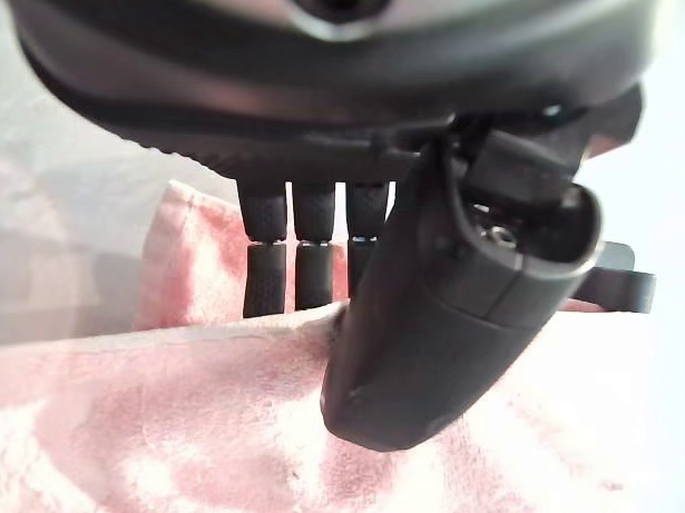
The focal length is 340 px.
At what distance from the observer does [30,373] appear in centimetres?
12.7

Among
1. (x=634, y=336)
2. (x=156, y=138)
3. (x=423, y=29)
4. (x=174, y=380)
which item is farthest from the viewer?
(x=634, y=336)

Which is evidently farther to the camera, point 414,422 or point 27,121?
point 27,121

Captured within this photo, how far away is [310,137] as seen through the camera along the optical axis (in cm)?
5.8

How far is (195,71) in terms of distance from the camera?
0.154ft

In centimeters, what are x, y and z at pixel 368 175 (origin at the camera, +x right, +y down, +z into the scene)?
(0.6, -2.0, 8.4)

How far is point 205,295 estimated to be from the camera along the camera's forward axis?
170mm

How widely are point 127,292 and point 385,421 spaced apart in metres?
0.213

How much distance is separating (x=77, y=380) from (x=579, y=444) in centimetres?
20.5

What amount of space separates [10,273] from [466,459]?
0.298 metres

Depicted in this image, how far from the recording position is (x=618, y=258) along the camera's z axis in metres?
0.181

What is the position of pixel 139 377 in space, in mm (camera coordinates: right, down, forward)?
(-75, 45, 122)

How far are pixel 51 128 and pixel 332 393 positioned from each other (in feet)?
0.865

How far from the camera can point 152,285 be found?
0.180m

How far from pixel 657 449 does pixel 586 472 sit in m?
0.115

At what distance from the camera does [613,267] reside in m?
0.177

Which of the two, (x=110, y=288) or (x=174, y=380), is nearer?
(x=174, y=380)

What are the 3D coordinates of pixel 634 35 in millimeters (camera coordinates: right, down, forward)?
(36, -27, 41)

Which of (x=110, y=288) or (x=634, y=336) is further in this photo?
(x=110, y=288)

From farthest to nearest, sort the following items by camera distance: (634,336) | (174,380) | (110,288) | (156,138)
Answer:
(110,288) > (634,336) > (174,380) > (156,138)

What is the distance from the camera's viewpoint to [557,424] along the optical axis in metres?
0.136

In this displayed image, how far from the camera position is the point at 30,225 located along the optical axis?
22.5 centimetres

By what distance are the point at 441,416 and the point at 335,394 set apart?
27 millimetres
